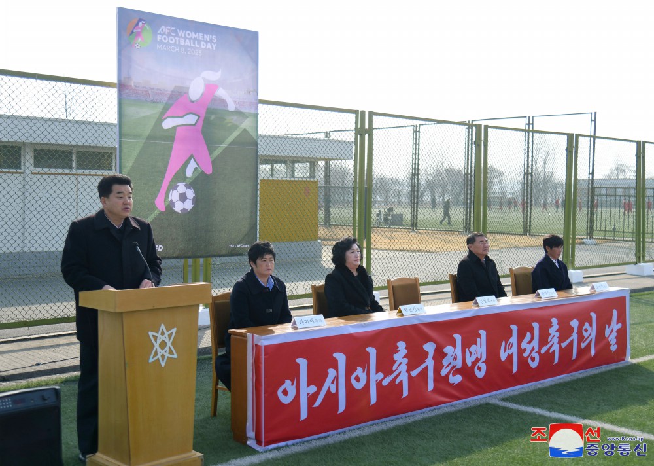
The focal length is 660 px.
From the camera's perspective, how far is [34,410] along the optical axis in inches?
139

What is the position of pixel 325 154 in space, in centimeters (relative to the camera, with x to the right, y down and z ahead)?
(-2, -96, 809)

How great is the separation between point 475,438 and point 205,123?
403cm

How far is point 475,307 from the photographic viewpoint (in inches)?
213

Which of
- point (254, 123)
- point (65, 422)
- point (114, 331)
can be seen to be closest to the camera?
point (114, 331)

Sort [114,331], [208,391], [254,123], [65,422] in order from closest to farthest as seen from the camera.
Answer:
1. [114,331]
2. [65,422]
3. [208,391]
4. [254,123]

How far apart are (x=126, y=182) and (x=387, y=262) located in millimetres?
10135

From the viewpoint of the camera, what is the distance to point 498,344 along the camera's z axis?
543 centimetres

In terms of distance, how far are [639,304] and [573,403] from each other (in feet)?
18.8

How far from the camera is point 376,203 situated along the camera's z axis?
814cm

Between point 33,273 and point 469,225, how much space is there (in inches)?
305

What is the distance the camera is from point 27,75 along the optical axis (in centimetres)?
580

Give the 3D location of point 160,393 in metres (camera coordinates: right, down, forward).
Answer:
(-0.89, 0.86, 3.56)

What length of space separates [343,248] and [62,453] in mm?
2632

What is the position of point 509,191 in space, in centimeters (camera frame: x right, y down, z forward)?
(286, -65, 1039)

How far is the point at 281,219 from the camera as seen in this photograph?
308 inches

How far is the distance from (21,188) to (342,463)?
9.98 metres

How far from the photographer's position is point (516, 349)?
219 inches

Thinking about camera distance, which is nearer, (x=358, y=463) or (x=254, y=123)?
(x=358, y=463)

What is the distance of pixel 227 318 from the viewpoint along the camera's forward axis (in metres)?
4.98

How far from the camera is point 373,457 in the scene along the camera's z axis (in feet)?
13.3

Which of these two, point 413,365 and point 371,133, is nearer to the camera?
point 413,365

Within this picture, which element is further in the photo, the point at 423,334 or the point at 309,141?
the point at 309,141
